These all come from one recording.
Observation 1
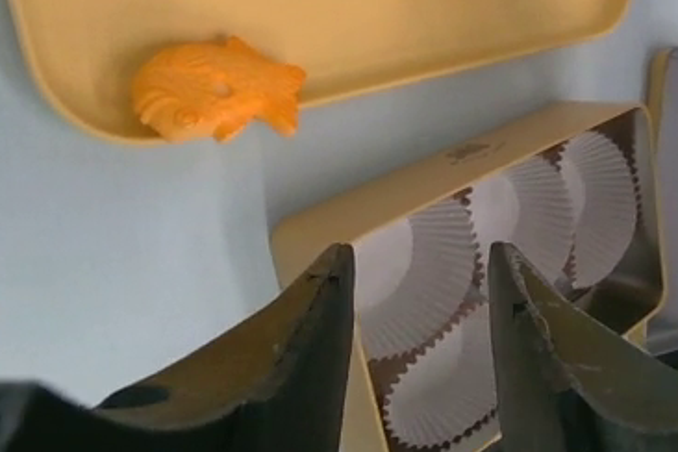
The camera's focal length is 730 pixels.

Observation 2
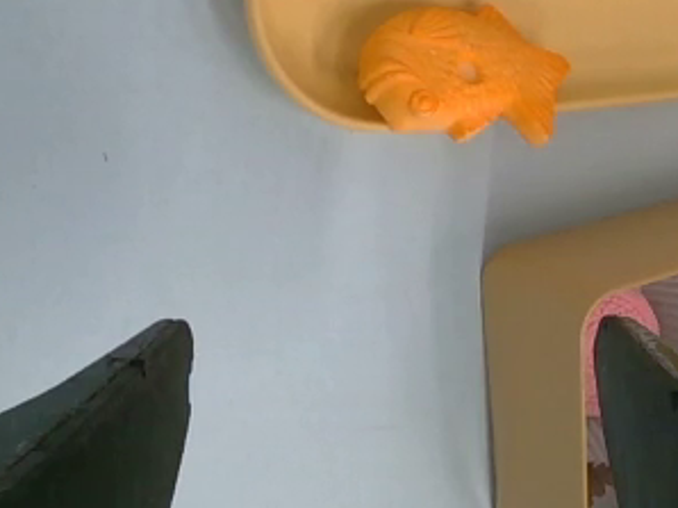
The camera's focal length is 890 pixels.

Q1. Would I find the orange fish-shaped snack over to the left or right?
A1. right

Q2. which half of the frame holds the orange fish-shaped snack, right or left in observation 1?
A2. left

